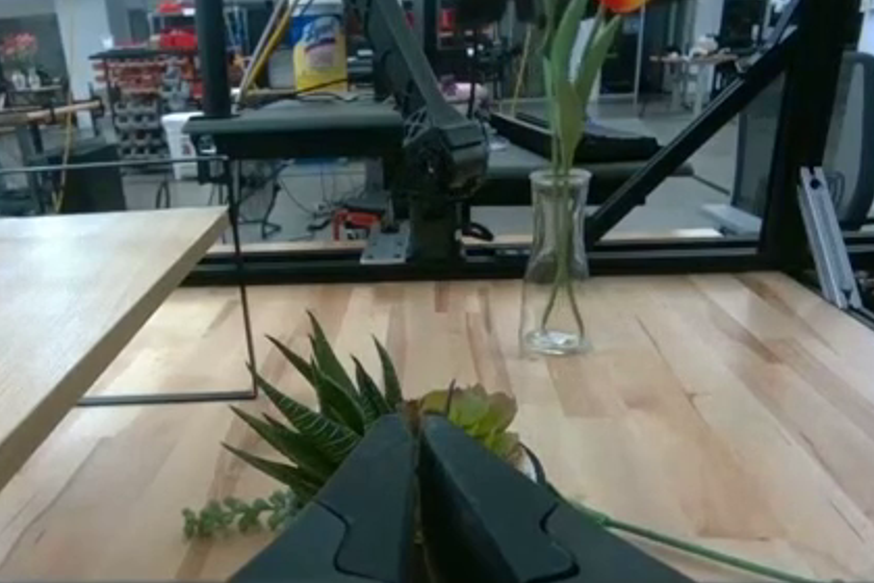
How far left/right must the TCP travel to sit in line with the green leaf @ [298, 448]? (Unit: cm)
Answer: Left: 4cm.
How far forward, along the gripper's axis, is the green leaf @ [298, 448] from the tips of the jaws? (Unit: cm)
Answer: 17cm.
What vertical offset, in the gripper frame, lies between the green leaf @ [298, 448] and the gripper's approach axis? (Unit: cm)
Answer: Down: 10cm.
